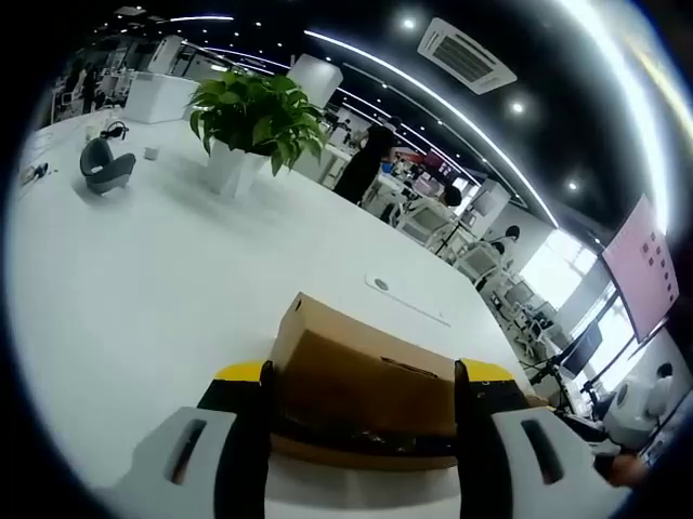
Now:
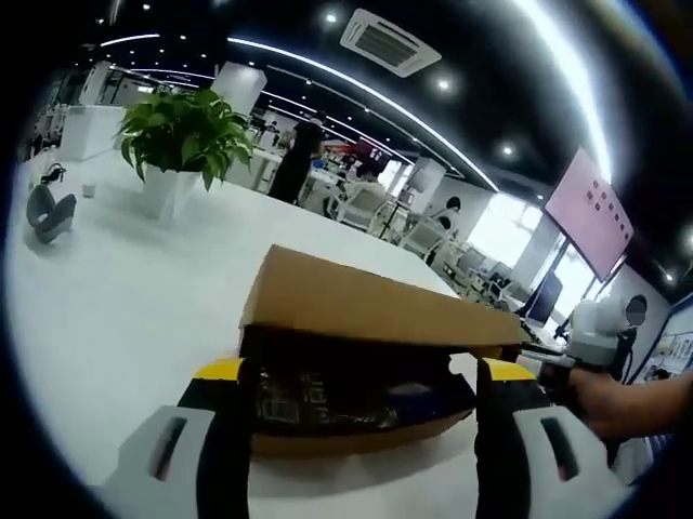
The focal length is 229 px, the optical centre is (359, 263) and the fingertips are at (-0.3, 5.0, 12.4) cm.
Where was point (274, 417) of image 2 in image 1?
[295, 419]
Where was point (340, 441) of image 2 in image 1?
[353, 456]
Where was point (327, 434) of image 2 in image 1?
[341, 446]
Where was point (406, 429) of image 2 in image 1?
[416, 458]
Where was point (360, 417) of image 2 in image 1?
[376, 437]
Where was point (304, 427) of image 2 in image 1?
[322, 435]
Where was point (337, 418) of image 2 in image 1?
[352, 433]
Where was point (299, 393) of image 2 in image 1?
[322, 398]
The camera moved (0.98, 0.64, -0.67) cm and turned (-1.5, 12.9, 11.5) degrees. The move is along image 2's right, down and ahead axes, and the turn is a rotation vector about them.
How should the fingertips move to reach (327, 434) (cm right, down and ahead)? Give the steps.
In image 1: (341, 446)
Lens distortion: too large to triangulate
Depth by eye ≈ 15.3 cm
Right of the camera ≈ -2.7 cm
Down from the camera ≈ 14.5 cm
From the fingertips = (right, down, depth) - fingertips = (-2.7, 14.5, 15.3) - (-0.3, 5.0, 12.4) = (-2.4, 9.5, 2.9) cm
If I closed now, would that point be between the fingertips? no
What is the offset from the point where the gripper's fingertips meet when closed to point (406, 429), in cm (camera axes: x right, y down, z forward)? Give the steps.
In image 1: (416, 458)
Lens distortion: too large to triangulate
Depth by eye ≈ 19.5 cm
Right of the camera ≈ 5.1 cm
Down from the camera ≈ 18.0 cm
From the fingertips = (right, down, depth) - fingertips = (5.1, 18.0, 19.5) - (-0.3, 5.0, 12.4) = (5.4, 13.0, 7.1) cm
If I closed now, would that point be between the fingertips? no
